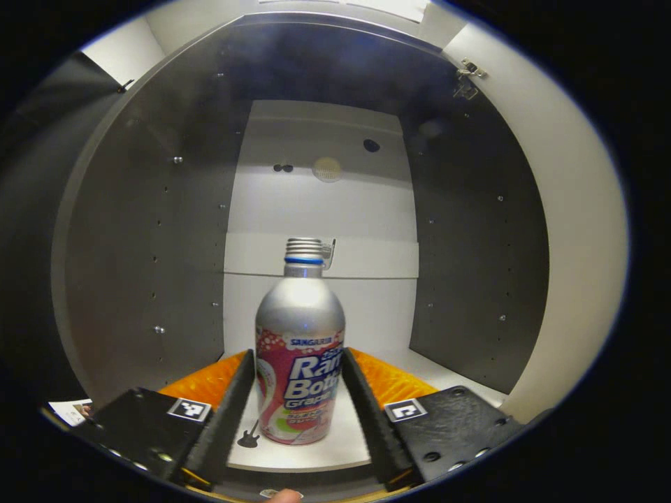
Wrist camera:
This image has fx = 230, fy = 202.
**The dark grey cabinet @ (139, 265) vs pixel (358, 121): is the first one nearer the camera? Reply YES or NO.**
YES

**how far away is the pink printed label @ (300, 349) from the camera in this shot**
Estimated at 105mm.

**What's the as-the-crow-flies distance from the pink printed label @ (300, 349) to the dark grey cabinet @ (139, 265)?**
About 127mm, straight-line.

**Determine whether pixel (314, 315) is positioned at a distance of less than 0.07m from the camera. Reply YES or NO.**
NO

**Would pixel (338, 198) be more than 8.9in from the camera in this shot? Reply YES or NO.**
YES

